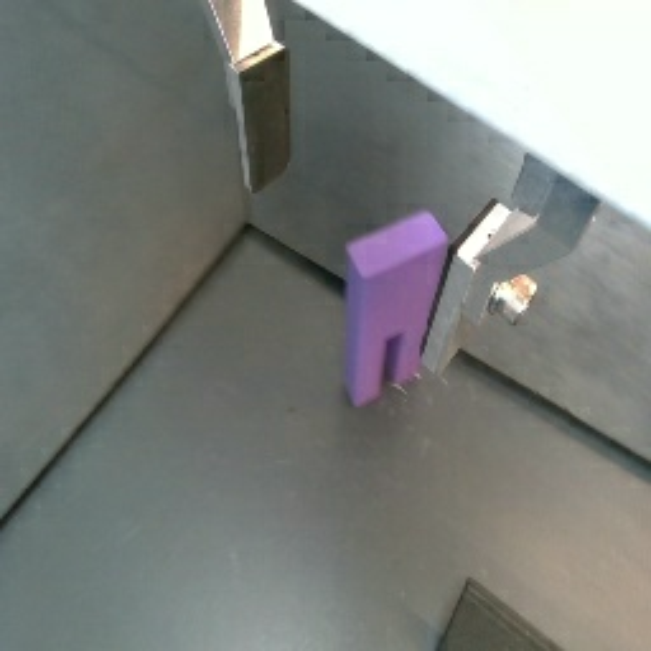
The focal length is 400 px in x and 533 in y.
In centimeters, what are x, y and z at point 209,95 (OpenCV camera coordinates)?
(-9.4, -15.3, 34.5)

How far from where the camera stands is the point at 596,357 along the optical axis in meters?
0.257

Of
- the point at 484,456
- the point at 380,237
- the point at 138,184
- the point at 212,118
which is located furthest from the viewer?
the point at 212,118

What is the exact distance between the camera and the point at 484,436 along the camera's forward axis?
0.890ft

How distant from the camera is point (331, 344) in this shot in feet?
1.020

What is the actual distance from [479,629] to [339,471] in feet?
0.339

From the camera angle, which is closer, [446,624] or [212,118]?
[446,624]

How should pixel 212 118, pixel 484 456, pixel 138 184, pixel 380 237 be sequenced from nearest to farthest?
pixel 380 237 < pixel 484 456 < pixel 138 184 < pixel 212 118

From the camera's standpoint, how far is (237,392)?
0.294 meters

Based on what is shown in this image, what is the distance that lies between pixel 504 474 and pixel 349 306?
0.133m

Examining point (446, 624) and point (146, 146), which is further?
point (146, 146)

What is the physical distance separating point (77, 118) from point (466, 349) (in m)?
0.307

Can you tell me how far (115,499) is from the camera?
0.259 m

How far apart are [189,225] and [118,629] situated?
22.0 centimetres

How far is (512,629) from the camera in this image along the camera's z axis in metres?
0.187

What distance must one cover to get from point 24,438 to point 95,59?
8.14 inches

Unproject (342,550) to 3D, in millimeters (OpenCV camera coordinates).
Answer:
(15, 101, 240)

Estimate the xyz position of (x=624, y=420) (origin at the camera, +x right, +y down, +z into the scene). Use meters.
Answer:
(0.196, 0.044, 0.252)

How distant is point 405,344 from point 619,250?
0.141 meters

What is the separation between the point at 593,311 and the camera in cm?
25.7

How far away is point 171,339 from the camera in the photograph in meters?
0.319

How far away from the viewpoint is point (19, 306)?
25.7cm

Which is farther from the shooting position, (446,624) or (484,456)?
(484,456)
